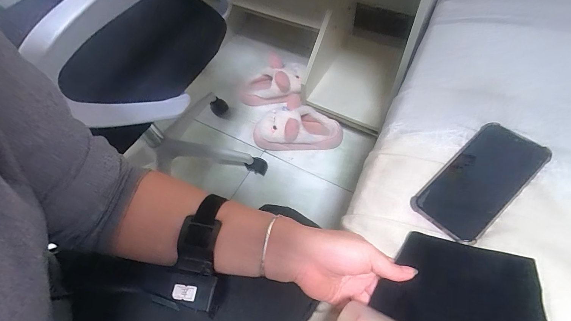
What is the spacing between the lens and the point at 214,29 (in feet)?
2.035

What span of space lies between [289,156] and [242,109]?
0.268 m

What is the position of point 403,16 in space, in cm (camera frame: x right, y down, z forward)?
(42.2, -51.6, 104.2)

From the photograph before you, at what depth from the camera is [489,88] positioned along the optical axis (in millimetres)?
397

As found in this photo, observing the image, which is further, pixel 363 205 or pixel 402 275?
pixel 363 205

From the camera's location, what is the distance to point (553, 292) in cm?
27.4

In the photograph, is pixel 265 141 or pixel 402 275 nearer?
pixel 402 275

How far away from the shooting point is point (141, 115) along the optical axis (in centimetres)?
42.4

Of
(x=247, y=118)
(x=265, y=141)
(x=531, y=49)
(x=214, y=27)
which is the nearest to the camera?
(x=531, y=49)

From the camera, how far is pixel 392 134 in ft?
1.382

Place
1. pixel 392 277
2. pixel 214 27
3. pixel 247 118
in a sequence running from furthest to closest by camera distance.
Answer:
pixel 247 118, pixel 214 27, pixel 392 277

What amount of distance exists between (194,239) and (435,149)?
319 mm

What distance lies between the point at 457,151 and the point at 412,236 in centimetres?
13.4

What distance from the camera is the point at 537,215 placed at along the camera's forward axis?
31.6 centimetres

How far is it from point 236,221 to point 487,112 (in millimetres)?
351

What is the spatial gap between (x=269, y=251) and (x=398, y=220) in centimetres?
16.9

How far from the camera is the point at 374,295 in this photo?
1.062 ft

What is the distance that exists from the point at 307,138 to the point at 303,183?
139 millimetres

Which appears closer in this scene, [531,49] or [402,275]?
[402,275]

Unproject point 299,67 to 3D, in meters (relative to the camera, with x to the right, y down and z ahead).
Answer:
(0.047, -0.312, 0.978)

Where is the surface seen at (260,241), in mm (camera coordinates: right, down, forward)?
(-25, 80, 288)

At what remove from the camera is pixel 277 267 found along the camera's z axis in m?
0.286

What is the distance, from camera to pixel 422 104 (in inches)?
16.60
